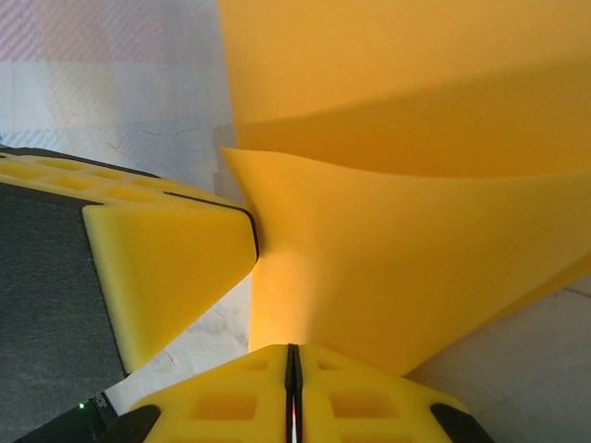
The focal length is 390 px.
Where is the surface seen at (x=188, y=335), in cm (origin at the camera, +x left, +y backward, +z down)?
(4.6, -16.3, 4.9)

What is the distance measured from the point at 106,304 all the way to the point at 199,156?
0.194 ft

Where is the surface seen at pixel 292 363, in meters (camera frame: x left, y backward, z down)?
(0.001, -0.080, 0.030)

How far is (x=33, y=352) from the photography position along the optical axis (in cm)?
7.3

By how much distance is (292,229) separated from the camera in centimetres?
8.8

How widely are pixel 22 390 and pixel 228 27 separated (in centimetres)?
9.2

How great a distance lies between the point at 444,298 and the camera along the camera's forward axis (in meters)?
0.065

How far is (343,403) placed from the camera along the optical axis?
70 mm

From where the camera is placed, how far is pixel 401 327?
0.239 feet

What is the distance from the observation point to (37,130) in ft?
0.959

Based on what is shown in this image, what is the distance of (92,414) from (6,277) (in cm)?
34.8

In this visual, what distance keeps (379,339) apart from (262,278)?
0.039 meters

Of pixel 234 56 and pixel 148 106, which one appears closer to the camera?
pixel 234 56

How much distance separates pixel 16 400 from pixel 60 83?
19.7 centimetres

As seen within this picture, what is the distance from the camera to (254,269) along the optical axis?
108 mm

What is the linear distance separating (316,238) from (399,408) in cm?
3.6

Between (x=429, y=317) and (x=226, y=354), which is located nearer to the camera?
(x=429, y=317)

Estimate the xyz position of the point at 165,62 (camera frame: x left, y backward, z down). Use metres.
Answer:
(0.042, -0.121, -0.051)

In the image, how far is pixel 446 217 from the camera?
0.061 metres

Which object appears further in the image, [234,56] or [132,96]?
[132,96]

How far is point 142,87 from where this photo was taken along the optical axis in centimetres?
13.8

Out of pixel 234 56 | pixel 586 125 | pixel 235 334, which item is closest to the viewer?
pixel 586 125

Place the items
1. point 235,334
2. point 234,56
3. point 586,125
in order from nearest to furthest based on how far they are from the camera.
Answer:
point 586,125 < point 234,56 < point 235,334
